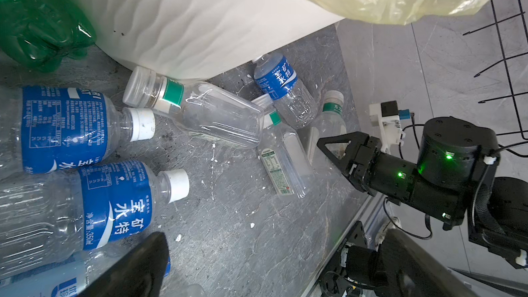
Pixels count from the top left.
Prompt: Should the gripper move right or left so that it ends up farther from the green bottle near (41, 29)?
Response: right

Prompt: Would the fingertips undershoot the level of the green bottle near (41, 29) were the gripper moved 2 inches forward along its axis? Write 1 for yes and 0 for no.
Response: 1

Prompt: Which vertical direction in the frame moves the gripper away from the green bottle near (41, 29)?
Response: down

